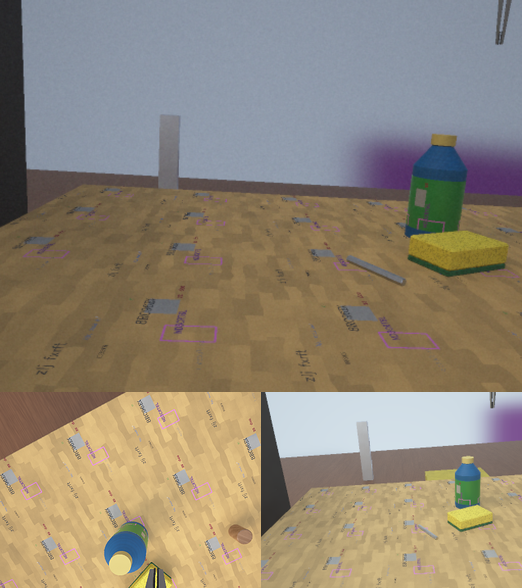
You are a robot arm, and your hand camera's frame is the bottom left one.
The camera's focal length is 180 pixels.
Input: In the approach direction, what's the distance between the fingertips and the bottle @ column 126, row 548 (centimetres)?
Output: 13.7 centimetres
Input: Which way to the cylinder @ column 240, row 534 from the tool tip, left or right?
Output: right
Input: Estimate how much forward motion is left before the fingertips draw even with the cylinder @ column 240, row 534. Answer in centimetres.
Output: 21.2 centimetres
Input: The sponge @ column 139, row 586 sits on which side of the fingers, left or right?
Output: left
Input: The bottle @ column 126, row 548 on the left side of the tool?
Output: yes
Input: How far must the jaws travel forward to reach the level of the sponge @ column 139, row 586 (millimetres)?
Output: 224 millimetres
